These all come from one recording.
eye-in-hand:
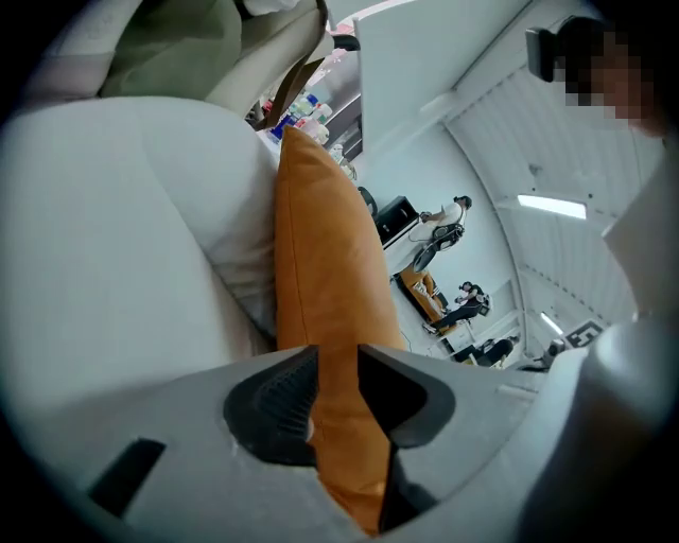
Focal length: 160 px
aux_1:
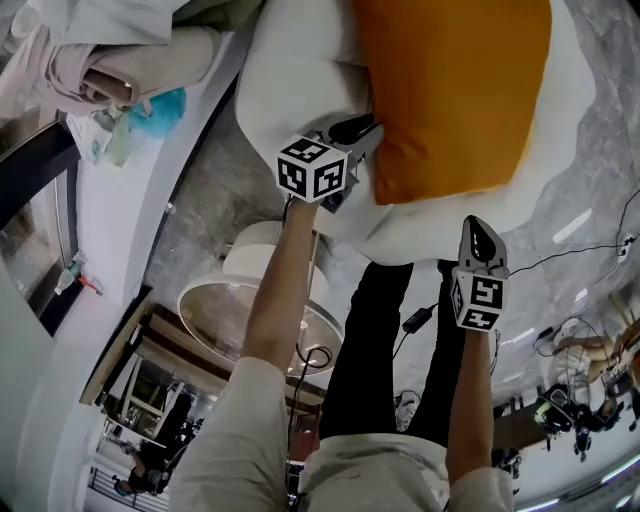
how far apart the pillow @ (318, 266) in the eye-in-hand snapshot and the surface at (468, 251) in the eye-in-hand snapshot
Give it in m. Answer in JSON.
{"answer_m": 4.25}
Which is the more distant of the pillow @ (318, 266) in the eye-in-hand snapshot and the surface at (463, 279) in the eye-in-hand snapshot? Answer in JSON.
{"answer": "surface at (463, 279) in the eye-in-hand snapshot"}
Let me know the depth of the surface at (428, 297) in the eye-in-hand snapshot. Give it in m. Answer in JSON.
{"answer_m": 2.97}
